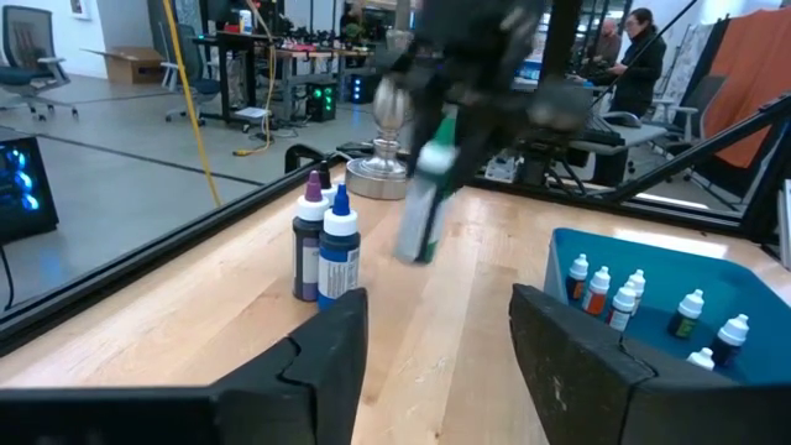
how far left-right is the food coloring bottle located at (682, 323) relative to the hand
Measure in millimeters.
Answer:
The horizontal offset in the image from the tool tip to the food coloring bottle located at (682, 323) is 256 millimeters right.
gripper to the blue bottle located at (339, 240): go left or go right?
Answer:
To center on the blue bottle located at (339, 240), the arm must translate left.
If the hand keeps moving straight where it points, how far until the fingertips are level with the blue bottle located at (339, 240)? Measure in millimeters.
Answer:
Only counting the approach direction, the blue bottle located at (339, 240) is forward of the fingertip plane by 202 millimeters.
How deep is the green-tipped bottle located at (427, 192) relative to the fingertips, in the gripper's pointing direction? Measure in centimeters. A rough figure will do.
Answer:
Along the gripper's pointing direction, the green-tipped bottle located at (427, 192) lies ahead of the fingertips by 19 centimeters.
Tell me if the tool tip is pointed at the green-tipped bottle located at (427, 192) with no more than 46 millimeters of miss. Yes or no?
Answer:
Yes
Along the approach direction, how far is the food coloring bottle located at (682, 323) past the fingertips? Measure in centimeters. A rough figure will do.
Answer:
The remaining forward travel before the fingers are even with the food coloring bottle located at (682, 323) is 22 centimeters.
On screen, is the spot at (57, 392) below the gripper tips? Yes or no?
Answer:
Yes.
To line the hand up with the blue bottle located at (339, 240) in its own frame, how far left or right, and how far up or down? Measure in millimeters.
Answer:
The in-plane displacement from the gripper axis to the blue bottle located at (339, 240) amounts to 59 millimeters left and 65 millimeters down.
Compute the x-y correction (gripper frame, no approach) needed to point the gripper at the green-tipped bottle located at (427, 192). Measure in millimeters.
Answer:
Aligning the claw with the green-tipped bottle located at (427, 192) in the end effector's frame takes 10 millimeters right and 21 millimeters down.
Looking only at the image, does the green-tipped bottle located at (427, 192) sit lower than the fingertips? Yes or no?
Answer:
No.
